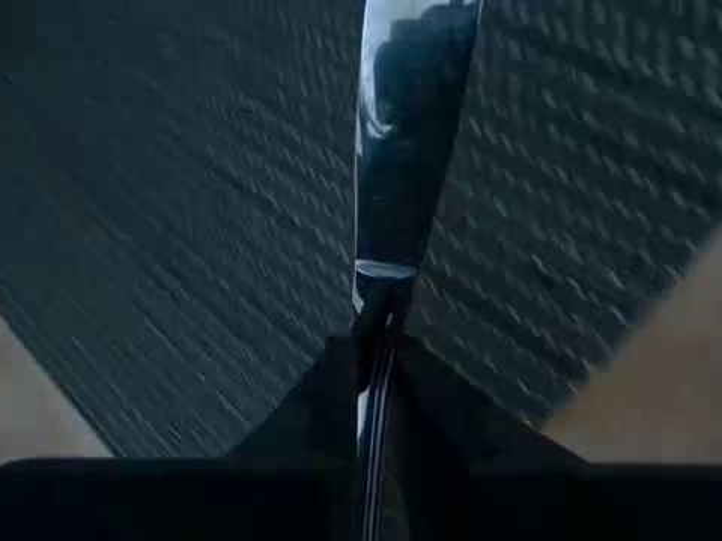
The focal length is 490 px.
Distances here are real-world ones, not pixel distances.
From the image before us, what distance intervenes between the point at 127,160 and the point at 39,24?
102 mm

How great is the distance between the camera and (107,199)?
8.49 inches

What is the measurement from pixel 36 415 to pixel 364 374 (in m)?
0.245

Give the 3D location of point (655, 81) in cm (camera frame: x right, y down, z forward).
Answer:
(6.9, -4.4, 11.9)

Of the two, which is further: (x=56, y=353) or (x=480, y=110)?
(x=56, y=353)

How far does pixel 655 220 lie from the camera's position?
0.392 ft

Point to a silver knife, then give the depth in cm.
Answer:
(403,151), 10.4 cm

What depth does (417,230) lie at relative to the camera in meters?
0.105

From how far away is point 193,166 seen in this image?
0.627ft

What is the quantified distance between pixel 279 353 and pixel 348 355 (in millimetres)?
86

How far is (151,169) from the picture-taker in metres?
0.202

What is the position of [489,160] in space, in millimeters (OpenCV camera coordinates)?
(35, -30, 137)

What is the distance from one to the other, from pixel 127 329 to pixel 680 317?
20.4cm

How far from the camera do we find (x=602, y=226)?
12.5cm

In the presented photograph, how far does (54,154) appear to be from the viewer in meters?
0.233

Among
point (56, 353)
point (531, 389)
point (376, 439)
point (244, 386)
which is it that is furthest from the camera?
point (56, 353)

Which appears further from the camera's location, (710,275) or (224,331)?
(224,331)

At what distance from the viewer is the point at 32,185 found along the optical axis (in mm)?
243
